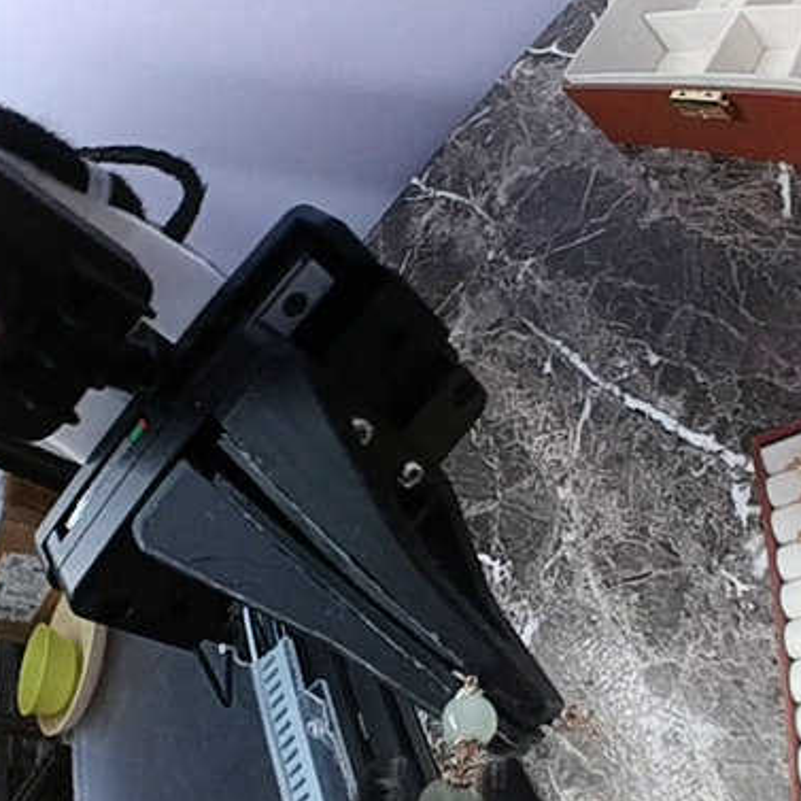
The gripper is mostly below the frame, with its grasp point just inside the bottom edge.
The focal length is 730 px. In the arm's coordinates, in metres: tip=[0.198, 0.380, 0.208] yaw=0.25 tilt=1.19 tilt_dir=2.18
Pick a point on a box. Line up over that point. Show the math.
Box: at (770, 35)
Where the gripper would land: (458, 790)
Offset right in the picture ≈ 0.102 m
Offset up in the picture ≈ 0.379 m
Picture right, in the arm's axes = (cos(yaw), sin(yaw)) = (cos(0.25), sin(0.25)) = (0.969, 0.247)
Picture up, in the arm's axes = (-sin(yaw), cos(yaw)) = (-0.247, 0.969)
Move = offset right * picture right + offset up * picture up = 0.102 * (0.969, 0.247) + 0.379 * (-0.247, 0.969) = (0.005, 0.392) m
New position = tip + move = (0.198, 0.380) + (0.005, 0.392) = (0.203, 0.772) m
Length of the move = sqrt(0.005^2 + 0.392^2) = 0.392 m
Lined up before moving (within 0.02 m)? 0.392 >= 0.02, so no
